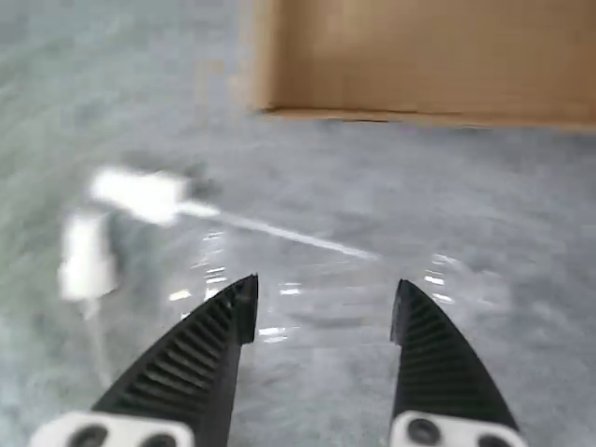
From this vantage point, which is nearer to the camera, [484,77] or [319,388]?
[484,77]

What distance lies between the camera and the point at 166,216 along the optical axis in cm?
21.7

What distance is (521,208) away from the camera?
200 mm

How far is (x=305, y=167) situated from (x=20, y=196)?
0.497 ft

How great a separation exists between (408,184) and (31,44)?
19.2cm

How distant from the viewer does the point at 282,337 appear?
23.2cm

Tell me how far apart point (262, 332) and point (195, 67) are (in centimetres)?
14.0

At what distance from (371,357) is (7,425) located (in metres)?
0.244

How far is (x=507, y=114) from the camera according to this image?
0.189 m

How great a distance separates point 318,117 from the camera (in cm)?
18.9

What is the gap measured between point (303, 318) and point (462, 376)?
141 millimetres

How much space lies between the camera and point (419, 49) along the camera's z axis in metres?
0.188

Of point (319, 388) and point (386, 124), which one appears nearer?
point (386, 124)

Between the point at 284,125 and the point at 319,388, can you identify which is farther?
the point at 319,388

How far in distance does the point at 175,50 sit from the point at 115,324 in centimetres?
15.1

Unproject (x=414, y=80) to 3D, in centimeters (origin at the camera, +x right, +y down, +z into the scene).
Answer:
(4.9, -6.5, 19.1)

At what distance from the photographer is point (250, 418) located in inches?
9.86

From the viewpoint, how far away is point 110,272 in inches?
8.97

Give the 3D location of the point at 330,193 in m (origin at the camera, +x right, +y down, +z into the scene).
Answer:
(0.012, -0.015, 0.206)

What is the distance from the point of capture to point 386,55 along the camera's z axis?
7.49 inches

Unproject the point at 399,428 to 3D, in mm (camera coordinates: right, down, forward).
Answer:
(17, 36, 75)
